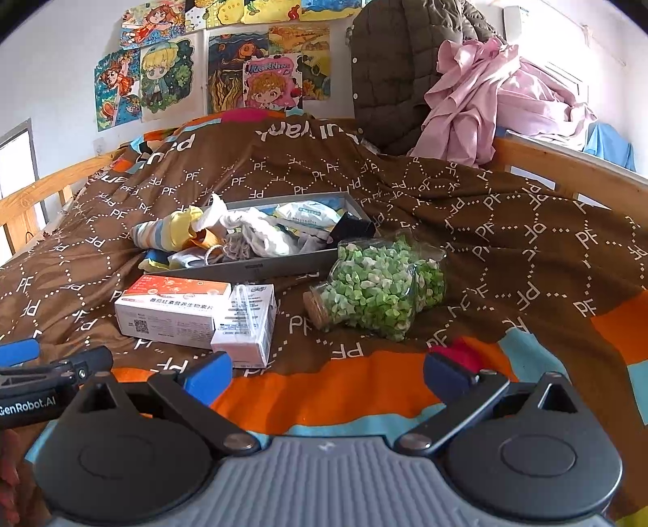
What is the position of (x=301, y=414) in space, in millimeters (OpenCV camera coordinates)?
(-22, 110, 232)

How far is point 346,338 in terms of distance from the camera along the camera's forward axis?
1.048ft

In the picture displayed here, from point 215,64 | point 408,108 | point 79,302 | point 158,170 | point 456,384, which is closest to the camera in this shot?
point 456,384

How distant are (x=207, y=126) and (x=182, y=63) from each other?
1.800ft

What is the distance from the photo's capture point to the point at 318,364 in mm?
290

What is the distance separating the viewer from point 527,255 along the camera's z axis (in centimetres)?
30.1

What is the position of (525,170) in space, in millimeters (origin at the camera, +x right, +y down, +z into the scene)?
(390, -219, 471)

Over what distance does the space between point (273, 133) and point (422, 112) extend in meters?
0.423

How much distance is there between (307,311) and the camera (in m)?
0.353

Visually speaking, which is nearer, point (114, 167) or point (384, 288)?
point (384, 288)

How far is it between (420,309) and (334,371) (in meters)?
0.126

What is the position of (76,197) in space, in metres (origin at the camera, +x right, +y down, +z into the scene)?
(-0.713, -0.238, 0.604)

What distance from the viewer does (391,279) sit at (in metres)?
0.327

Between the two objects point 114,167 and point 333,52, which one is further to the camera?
point 333,52

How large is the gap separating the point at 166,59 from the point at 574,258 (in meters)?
1.481

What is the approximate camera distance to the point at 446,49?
21.45 inches

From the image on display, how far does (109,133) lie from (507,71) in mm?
1519

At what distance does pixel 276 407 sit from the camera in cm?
24.4

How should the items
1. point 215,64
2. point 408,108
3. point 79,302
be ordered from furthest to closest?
point 215,64 → point 408,108 → point 79,302

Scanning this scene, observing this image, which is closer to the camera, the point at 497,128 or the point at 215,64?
the point at 497,128

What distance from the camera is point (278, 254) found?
0.386 m

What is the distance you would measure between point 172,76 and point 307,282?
3.941ft

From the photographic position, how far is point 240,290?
35.7 cm
